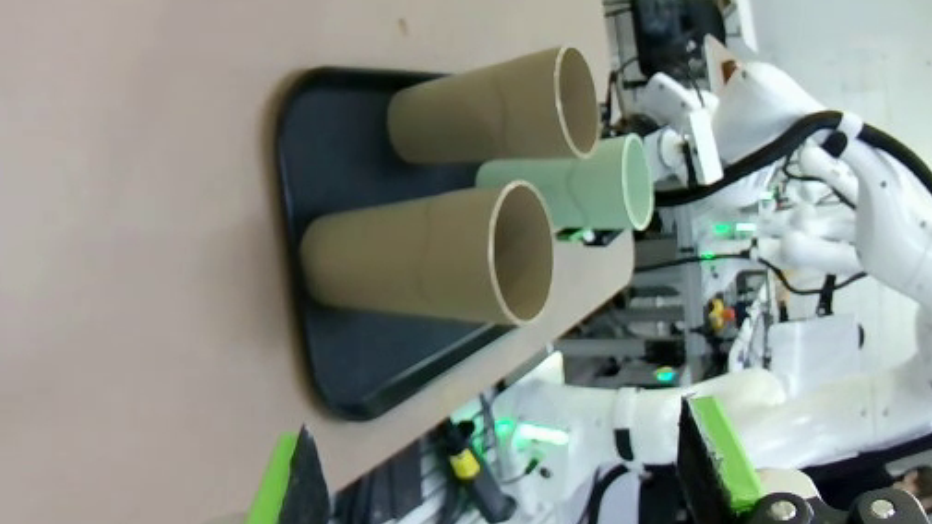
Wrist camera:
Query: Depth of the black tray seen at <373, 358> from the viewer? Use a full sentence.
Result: Seen from the camera, the black tray seen at <373, 358> lies at a depth of 50.6 cm.
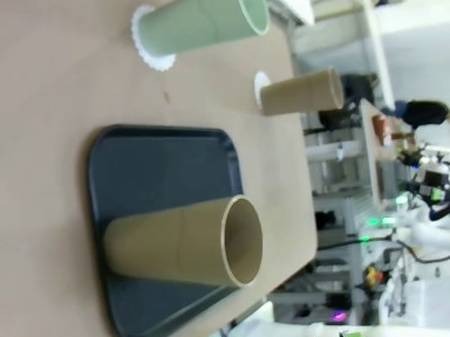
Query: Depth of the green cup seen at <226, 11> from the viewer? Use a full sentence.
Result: Seen from the camera, the green cup seen at <226, 11> lies at a depth of 46.6 cm.
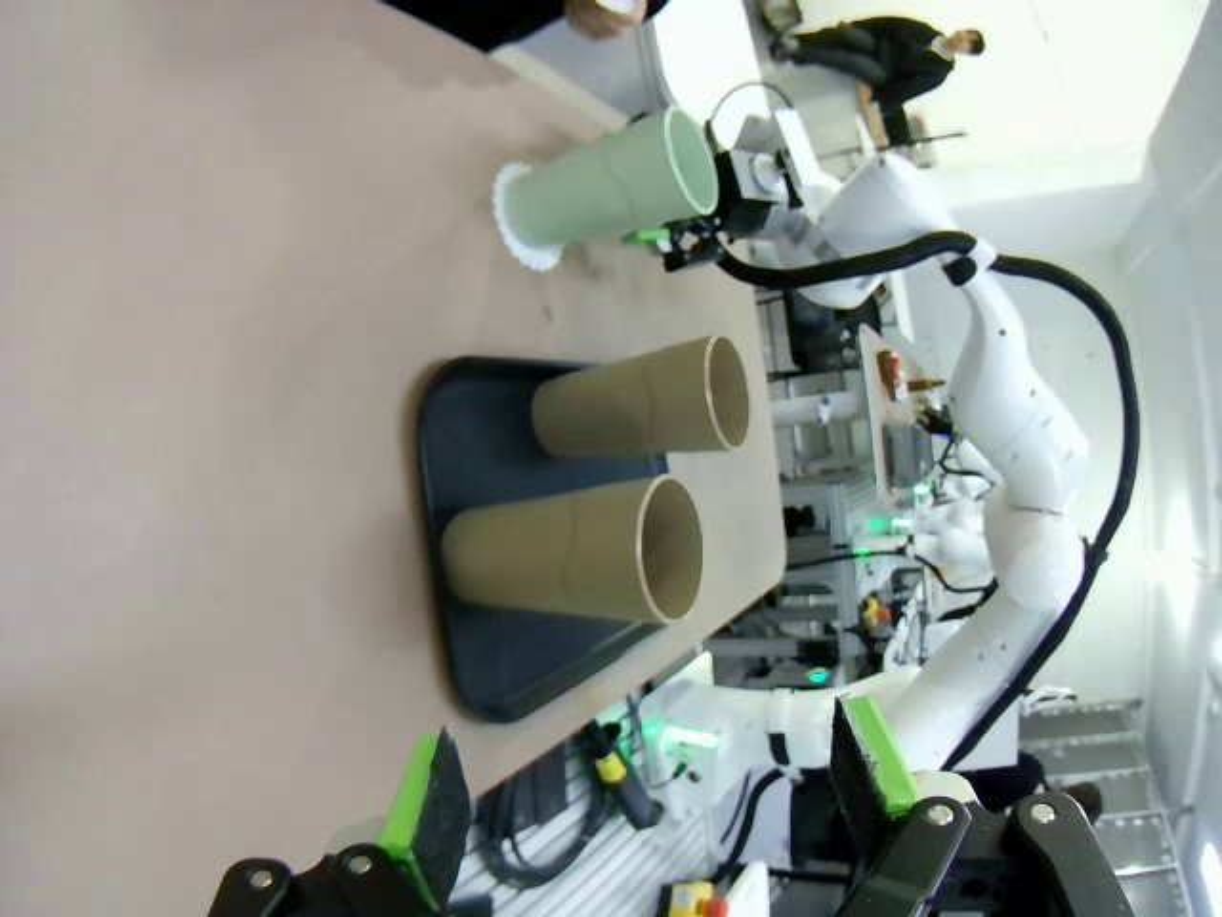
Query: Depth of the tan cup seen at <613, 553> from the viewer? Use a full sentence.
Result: Seen from the camera, the tan cup seen at <613, 553> lies at a depth of 36.4 cm.
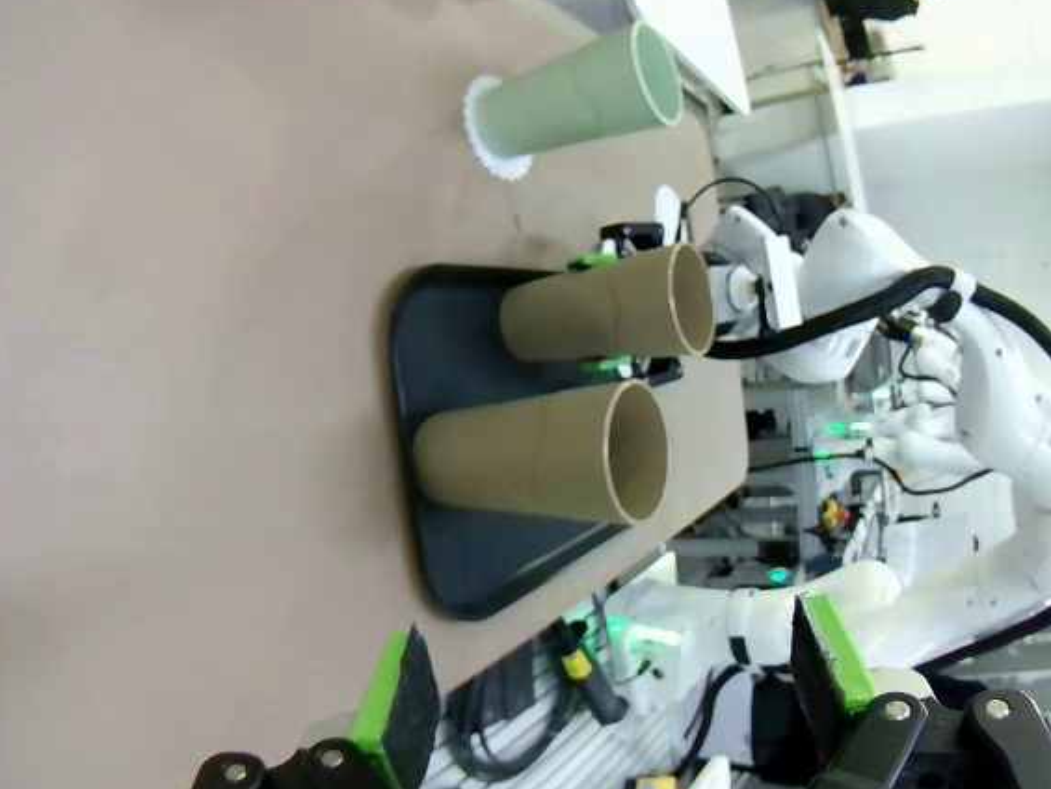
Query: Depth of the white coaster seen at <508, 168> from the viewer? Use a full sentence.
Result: Seen from the camera, the white coaster seen at <508, 168> lies at a depth of 57.8 cm.
